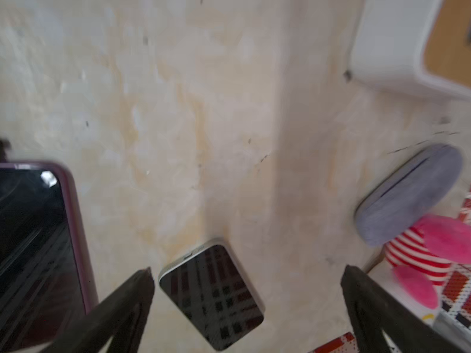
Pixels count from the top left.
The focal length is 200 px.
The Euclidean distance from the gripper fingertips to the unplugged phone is 6 inches.
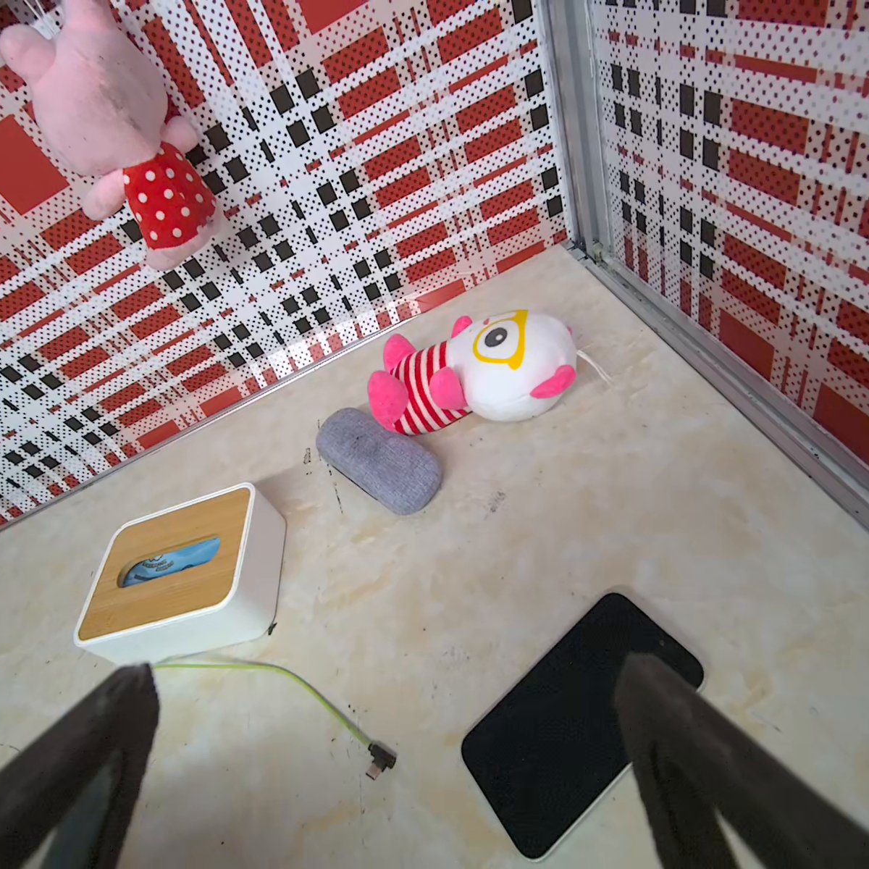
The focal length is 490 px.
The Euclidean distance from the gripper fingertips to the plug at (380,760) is 11 inches.
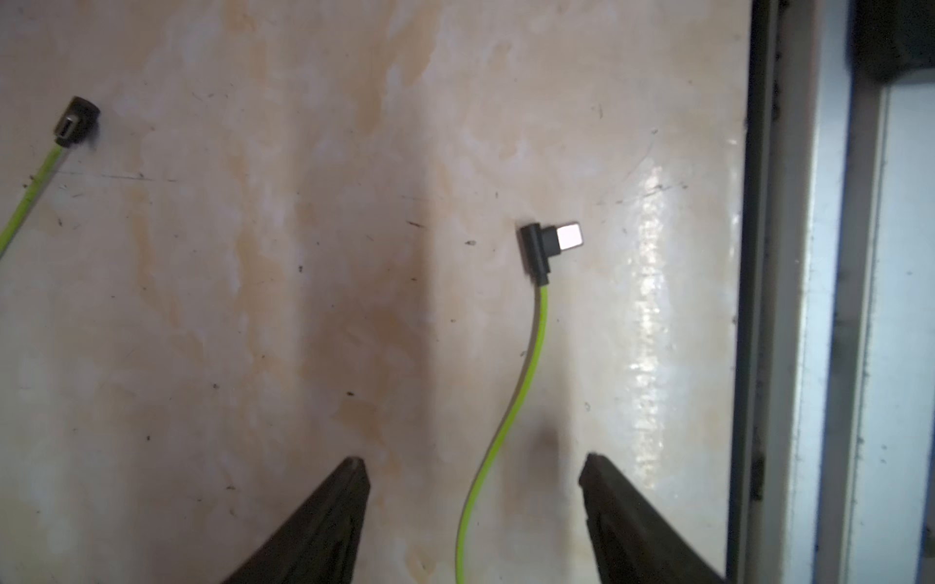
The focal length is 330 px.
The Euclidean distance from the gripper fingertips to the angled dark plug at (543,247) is 3 inches.
